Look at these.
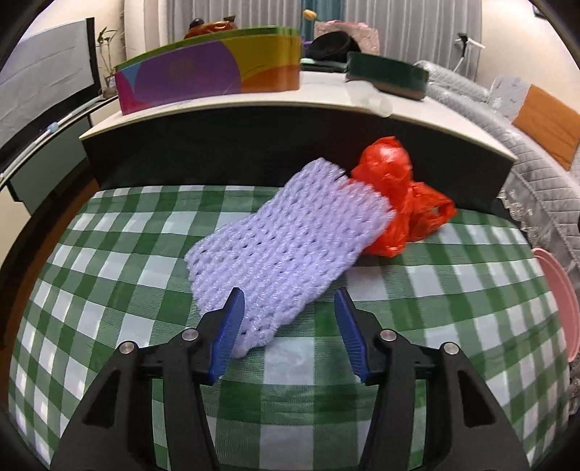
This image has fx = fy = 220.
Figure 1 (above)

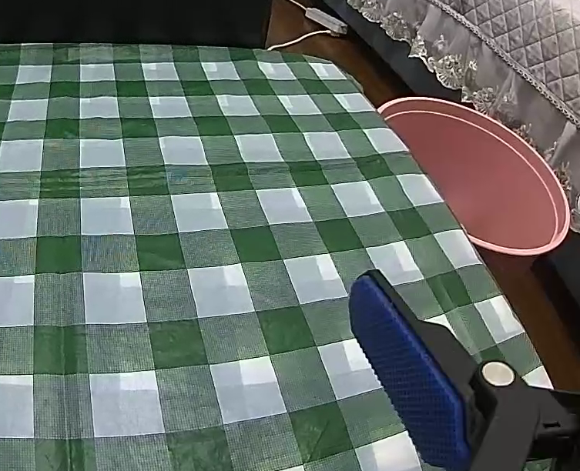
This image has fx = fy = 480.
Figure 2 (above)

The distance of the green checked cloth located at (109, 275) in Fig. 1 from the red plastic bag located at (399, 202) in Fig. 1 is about 10.0 inches.
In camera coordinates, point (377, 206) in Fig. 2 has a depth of 13.3 inches.
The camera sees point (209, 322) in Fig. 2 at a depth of 9.5 inches.
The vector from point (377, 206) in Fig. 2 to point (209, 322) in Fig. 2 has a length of 6.1 inches.
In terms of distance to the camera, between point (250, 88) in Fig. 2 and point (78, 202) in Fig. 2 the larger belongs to point (250, 88) in Fig. 2.
